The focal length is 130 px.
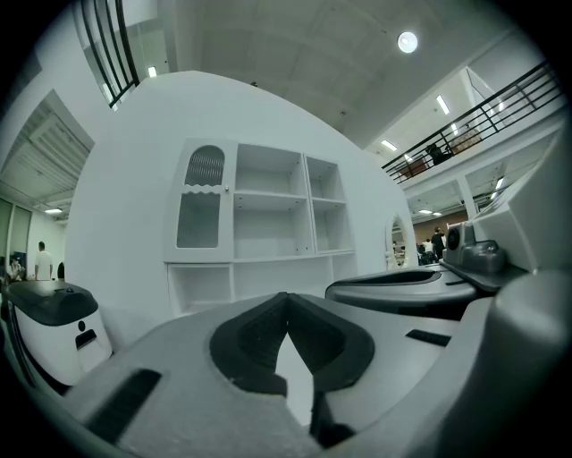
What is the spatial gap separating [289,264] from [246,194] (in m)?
0.514

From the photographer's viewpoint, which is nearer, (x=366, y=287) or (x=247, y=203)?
(x=366, y=287)

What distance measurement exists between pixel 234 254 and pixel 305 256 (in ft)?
1.370

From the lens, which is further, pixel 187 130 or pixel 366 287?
pixel 187 130

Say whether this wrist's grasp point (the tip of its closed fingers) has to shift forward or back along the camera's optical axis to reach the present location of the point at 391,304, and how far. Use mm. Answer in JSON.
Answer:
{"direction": "back", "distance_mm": 51}

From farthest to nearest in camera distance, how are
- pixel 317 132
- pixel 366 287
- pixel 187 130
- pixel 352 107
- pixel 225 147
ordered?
1. pixel 352 107
2. pixel 317 132
3. pixel 187 130
4. pixel 225 147
5. pixel 366 287

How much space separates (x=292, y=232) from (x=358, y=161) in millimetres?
1279

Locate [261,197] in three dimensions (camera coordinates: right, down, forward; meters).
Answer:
(-0.131, -0.157, 0.684)

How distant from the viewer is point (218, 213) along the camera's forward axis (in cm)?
55.9

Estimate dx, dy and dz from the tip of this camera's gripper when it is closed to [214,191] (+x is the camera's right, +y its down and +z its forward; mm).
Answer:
(-335, -216, 455)

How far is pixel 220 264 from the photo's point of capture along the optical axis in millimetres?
528

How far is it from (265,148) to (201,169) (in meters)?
0.385

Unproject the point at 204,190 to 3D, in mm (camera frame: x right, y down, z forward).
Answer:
(-375, -170, 549)

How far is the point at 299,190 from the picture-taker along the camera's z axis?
2.676 ft

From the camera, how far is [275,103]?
1.215 m

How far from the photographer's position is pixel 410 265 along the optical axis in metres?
1.398

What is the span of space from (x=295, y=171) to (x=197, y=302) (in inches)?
40.11

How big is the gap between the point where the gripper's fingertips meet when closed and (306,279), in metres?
0.845

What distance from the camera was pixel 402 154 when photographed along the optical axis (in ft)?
10.015

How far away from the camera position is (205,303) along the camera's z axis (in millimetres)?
633

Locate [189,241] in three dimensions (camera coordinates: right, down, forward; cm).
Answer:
(-40.8, 6.1, 49.9)

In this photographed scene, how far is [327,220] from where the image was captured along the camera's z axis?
99.6 centimetres

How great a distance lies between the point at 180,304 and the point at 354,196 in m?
1.530

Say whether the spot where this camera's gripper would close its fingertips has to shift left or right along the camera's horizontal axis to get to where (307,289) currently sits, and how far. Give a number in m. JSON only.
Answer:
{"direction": "right", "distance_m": 0.132}

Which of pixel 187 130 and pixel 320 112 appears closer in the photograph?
pixel 187 130

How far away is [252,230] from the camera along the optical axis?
0.839 m

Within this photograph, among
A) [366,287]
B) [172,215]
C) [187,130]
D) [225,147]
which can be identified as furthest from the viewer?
[187,130]
